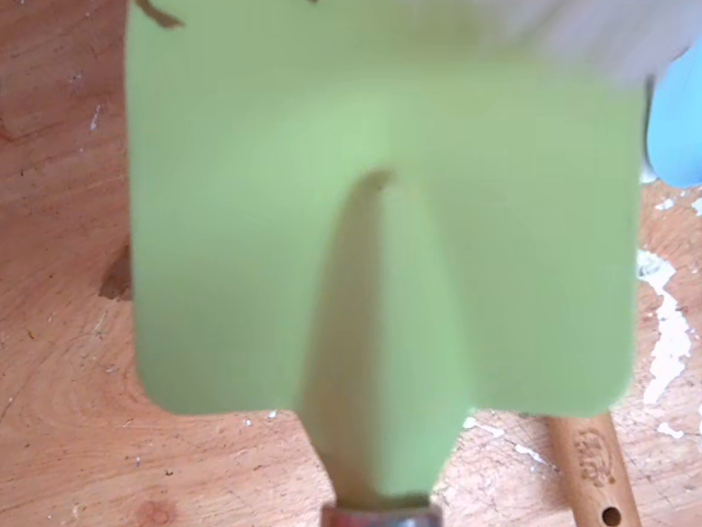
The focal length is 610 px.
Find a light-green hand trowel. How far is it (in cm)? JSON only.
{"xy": [389, 183], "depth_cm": 8.1}
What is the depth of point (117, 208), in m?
0.220
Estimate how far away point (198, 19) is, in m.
0.081
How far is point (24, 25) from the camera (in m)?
0.210
